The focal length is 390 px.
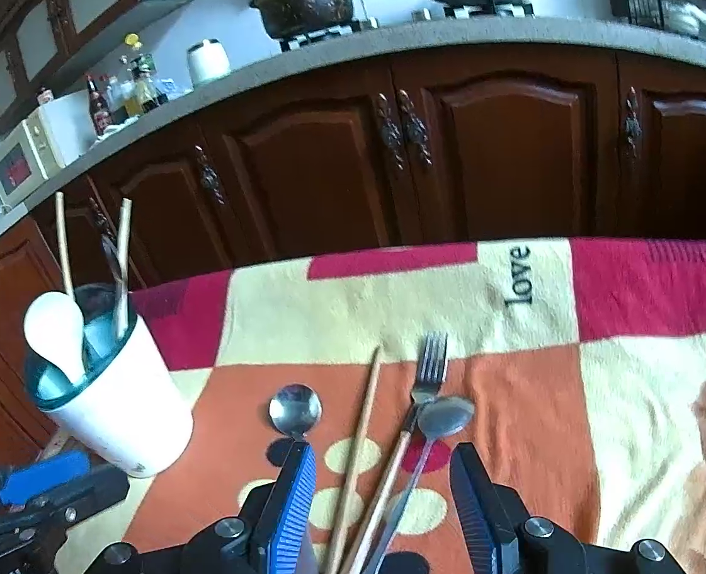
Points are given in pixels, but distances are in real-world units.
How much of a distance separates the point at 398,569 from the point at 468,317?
206 millimetres

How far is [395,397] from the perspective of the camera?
0.944 feet

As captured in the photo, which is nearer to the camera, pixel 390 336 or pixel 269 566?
pixel 269 566

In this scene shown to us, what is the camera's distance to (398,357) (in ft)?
1.048

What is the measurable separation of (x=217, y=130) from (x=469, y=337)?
673 millimetres

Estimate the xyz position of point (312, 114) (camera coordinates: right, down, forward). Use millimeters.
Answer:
(-78, -327, 679)

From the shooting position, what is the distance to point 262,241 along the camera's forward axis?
87.1cm

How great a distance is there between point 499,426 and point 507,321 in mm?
95

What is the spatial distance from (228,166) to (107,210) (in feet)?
1.387

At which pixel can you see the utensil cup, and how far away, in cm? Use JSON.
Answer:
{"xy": [118, 400], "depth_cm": 23.6}

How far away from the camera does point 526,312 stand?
11.78 inches

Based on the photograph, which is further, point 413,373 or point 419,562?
point 413,373

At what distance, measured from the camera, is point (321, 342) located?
35.2cm

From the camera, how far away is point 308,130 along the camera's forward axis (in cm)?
70.0

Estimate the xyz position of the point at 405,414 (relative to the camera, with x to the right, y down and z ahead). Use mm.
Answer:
(38, 93, 272)

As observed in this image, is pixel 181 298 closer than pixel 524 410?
No

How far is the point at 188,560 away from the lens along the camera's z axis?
5.9cm

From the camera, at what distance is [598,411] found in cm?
22.6

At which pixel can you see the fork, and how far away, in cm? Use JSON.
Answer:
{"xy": [431, 368], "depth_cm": 30.0}
